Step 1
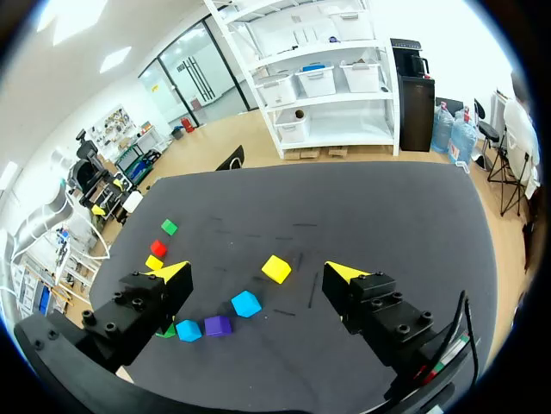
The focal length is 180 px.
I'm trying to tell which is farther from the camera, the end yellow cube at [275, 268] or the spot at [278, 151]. the spot at [278, 151]
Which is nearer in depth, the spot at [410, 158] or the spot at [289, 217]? the spot at [289, 217]
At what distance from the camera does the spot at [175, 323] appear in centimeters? approximately 27.2 centimeters
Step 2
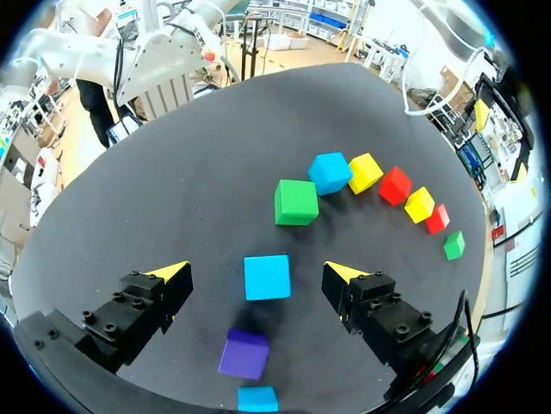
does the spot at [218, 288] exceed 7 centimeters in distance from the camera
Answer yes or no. yes
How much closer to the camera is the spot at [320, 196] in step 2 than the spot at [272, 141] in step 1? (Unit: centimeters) 197.8 centimeters
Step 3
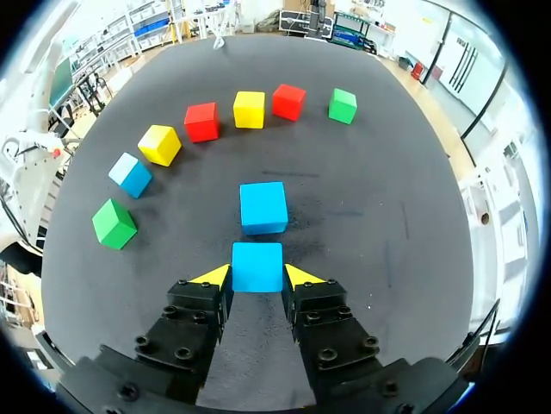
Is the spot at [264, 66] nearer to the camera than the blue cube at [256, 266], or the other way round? the blue cube at [256, 266]
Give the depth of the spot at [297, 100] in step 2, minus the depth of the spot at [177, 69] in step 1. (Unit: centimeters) -279.9 centimeters
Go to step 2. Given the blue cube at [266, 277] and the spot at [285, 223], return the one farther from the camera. the spot at [285, 223]
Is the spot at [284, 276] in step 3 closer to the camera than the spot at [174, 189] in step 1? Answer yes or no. yes
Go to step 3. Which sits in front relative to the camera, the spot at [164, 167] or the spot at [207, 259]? the spot at [207, 259]
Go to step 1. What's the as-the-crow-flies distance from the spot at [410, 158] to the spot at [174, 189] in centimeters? approximately 174.7 centimeters
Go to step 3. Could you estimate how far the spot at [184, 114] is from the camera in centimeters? approximately 20.1 centimeters
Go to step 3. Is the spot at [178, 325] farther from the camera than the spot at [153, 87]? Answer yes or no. no
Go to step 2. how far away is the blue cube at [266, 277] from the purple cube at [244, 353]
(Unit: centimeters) approximately 5.8 centimeters
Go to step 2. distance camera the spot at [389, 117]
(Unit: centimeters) approximately 27.4 centimeters
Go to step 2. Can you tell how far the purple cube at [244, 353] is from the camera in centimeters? approximately 8.7 centimeters
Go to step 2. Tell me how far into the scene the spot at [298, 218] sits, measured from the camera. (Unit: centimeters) approximately 14.3 centimeters
